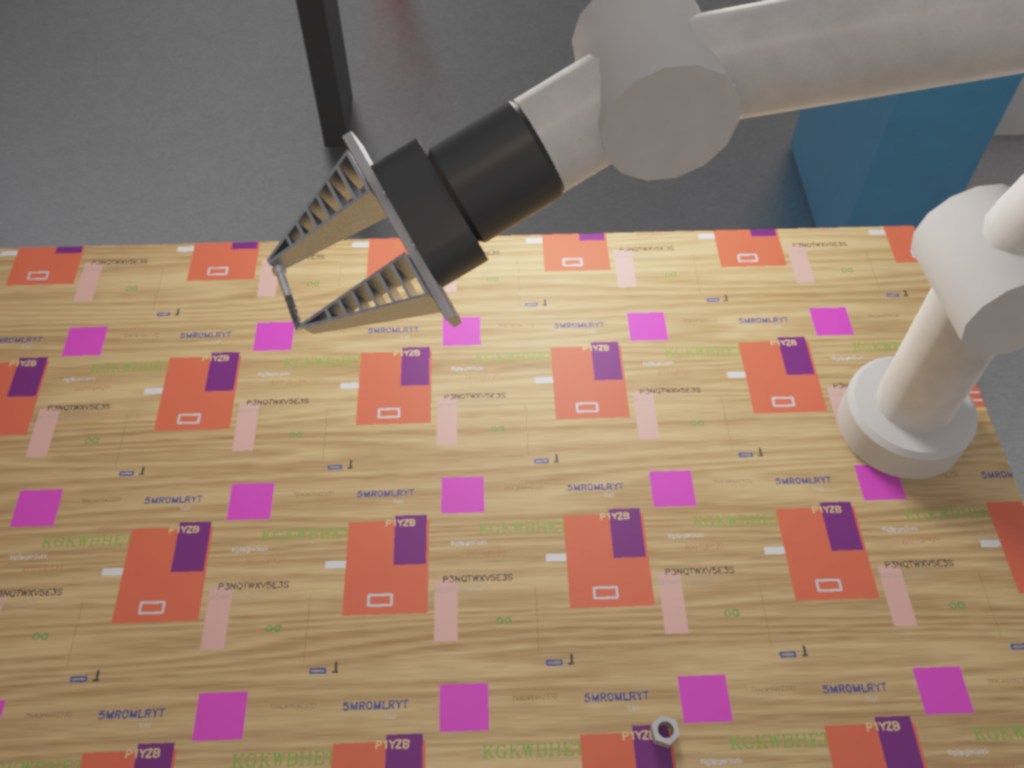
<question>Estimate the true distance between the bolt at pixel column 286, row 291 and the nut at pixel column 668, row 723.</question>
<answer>35.7cm</answer>
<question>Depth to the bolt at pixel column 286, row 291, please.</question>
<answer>52.0cm</answer>
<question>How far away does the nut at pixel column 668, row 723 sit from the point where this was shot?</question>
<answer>60.5cm</answer>
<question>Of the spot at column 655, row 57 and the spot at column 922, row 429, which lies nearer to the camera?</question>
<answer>the spot at column 655, row 57</answer>
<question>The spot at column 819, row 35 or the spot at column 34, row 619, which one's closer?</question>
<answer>the spot at column 819, row 35</answer>
